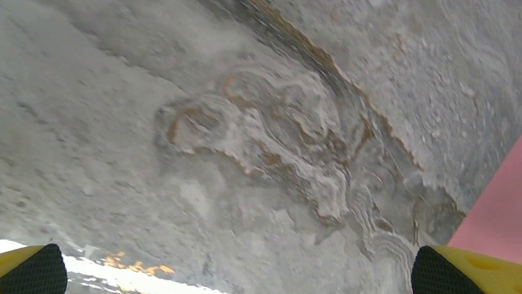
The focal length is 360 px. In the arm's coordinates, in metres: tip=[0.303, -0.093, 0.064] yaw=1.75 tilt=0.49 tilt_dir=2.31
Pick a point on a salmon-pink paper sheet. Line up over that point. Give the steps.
Salmon-pink paper sheet: at (490, 231)
Spot straight below the gripper: (182, 197)
Offset right in the picture ≈ 0.199 m
Offset up in the picture ≈ -0.056 m
Picture right, in the arm's axes = (cos(yaw), sin(yaw)) = (cos(1.75), sin(1.75)) = (-0.178, 0.984)
Picture up, in the arm's axes = (-sin(yaw), cos(yaw)) = (-0.984, -0.178)
Move = offset right * picture right + offset up * picture up = 0.199 * (-0.178, 0.984) + (-0.056) * (-0.984, -0.178) = (0.020, 0.206) m
Goal = tip + move = (0.303, -0.093) + (0.020, 0.206) = (0.323, 0.113) m
Distance to move = sqrt(0.020^2 + 0.206^2) = 0.207 m
Lined up before the move (within 0.02 m)? 0.207 >= 0.02, so no
